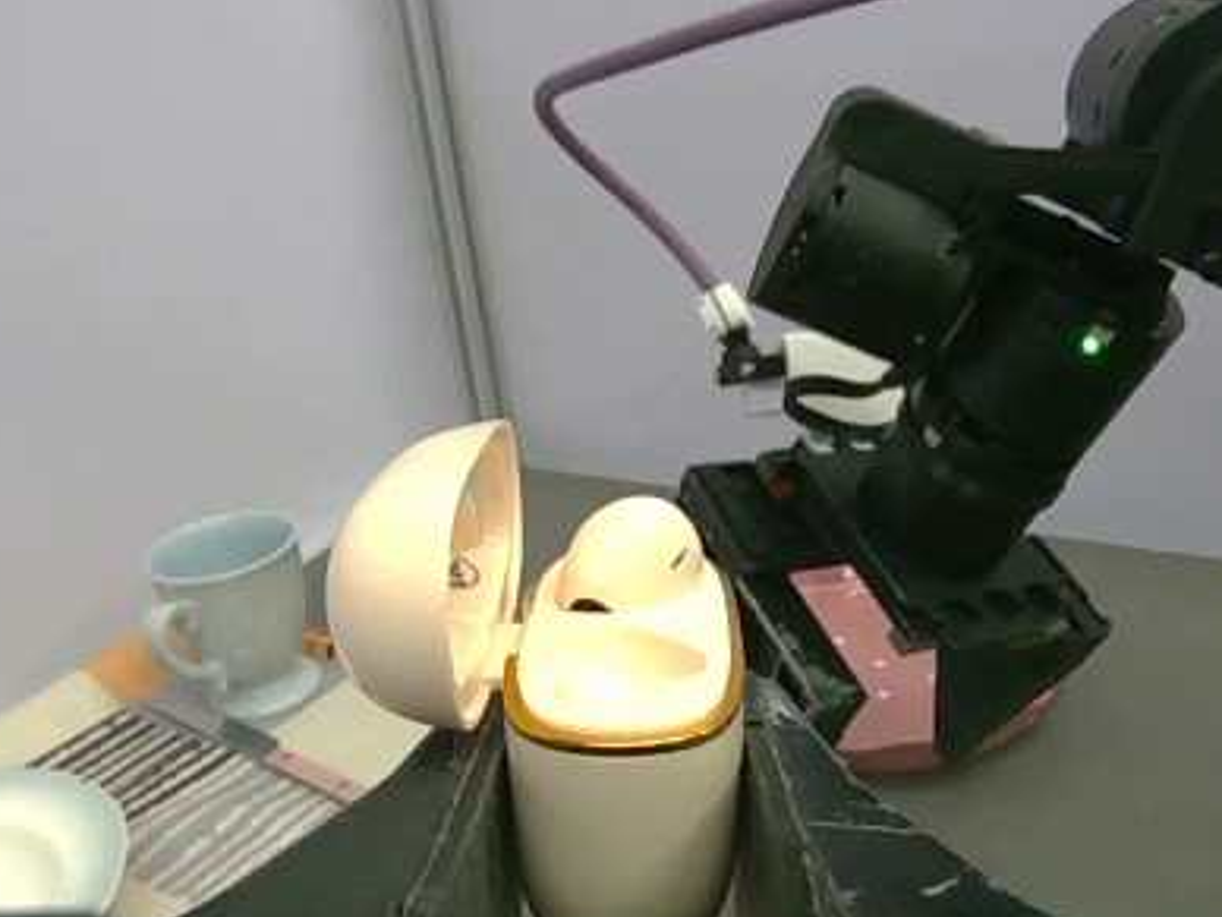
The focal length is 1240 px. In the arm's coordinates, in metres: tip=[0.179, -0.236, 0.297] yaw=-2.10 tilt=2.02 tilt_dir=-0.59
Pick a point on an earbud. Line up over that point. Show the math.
Earbud: at (637, 556)
Spot straight below the gripper: (628, 708)
Error right in the image ≈ 0.005 m
Error up in the image ≈ -0.008 m (measured in the arm's xy plane; from this camera angle, the point appears above the landing spot)
Image right, in the arm's axes = (cos(yaw), sin(yaw)) = (cos(-2.10), sin(-2.10)) = (-0.505, -0.863)
Image up, in the arm's axes = (-sin(yaw), cos(yaw)) = (0.863, -0.505)
Move = error right * image right + error up * image up = 0.005 * (-0.505, -0.863) + (-0.008) * (0.863, -0.505) = (-0.009, 0.000) m
Target = tip + move = (0.179, -0.236) + (-0.009, 0.000) = (0.170, -0.236) m
Length of the move = sqrt((-0.009)^2 + 0.000^2) = 0.009 m
Lined up already (within 0.02 m)? 0.009 < 0.02, so yes
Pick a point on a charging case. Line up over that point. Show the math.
Charging case: at (622, 704)
Spot straight below the gripper: (628, 708)
Error right in the image ≈ 0.003 m
Error up in the image ≈ -0.033 m
Image right, in the arm's axes = (cos(yaw), sin(yaw)) = (cos(-2.10), sin(-2.10)) = (-0.505, -0.863)
Image up, in the arm's axes = (-sin(yaw), cos(yaw)) = (0.863, -0.505)
Move = error right * image right + error up * image up = 0.003 * (-0.505, -0.863) + (-0.033) * (0.863, -0.505) = (-0.030, 0.014) m
Target = tip + move = (0.179, -0.236) + (-0.030, 0.014) = (0.149, -0.222) m
Length of the move = sqrt((-0.030)^2 + 0.014^2) = 0.033 m
Lined up already (within 0.02 m)? 0.033 >= 0.02, so no
